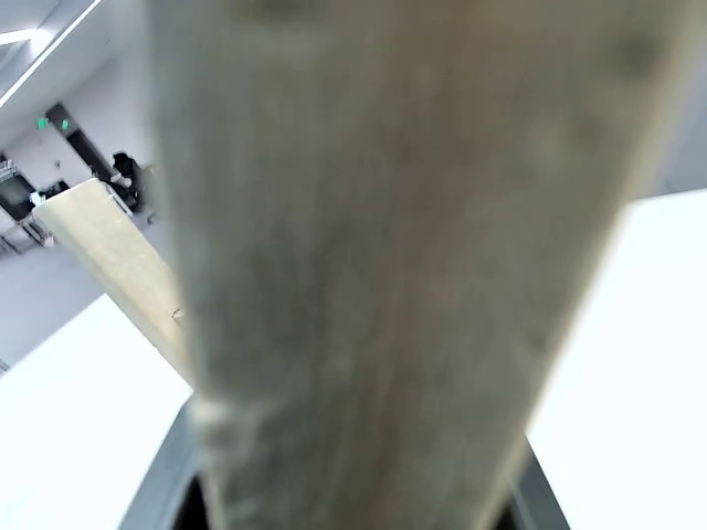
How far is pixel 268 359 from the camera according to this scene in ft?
0.158

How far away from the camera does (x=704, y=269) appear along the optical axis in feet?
0.770

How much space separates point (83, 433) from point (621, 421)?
49.4 centimetres

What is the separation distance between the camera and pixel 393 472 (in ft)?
0.176

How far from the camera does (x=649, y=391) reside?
0.633 feet

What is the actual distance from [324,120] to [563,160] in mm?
29

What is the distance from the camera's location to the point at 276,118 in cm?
3.9

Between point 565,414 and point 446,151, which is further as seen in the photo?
point 565,414

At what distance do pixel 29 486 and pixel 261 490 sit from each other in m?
0.458

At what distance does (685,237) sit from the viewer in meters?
0.260

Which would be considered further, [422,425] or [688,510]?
[688,510]

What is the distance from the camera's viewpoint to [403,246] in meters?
0.043

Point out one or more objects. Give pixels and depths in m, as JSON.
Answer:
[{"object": "held leg", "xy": [365, 242], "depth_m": 0.043}]

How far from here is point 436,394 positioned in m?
0.049

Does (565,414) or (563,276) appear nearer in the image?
(563,276)

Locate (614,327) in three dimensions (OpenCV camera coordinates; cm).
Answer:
(18.1, 2.9, 23.1)

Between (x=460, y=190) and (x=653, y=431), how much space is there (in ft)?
0.722

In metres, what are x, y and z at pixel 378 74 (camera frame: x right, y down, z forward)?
(0.003, -0.024, 0.038)
